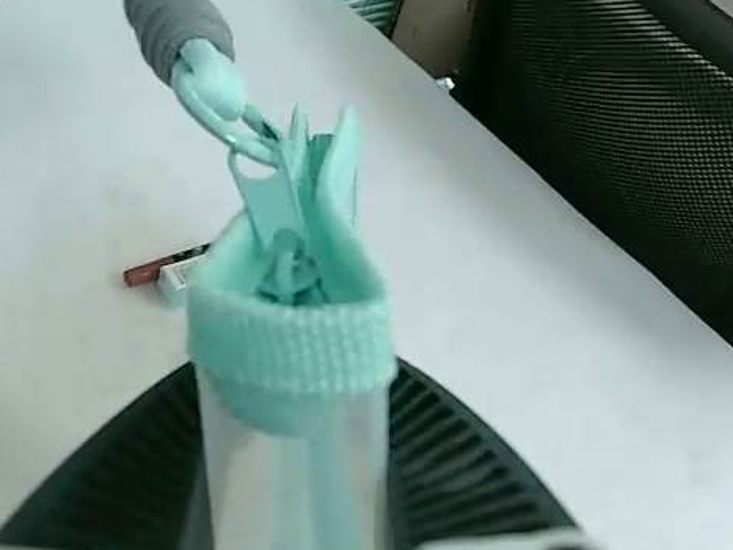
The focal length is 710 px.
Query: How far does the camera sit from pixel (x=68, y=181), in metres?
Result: 0.381 metres
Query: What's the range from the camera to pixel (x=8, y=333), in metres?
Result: 0.318 metres
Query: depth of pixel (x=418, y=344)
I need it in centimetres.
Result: 40.6 centimetres
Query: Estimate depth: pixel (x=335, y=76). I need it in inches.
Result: 21.1 inches
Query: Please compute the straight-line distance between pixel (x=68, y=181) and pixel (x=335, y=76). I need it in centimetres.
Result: 23.2 centimetres
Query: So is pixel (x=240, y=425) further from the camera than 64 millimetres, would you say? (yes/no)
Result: yes
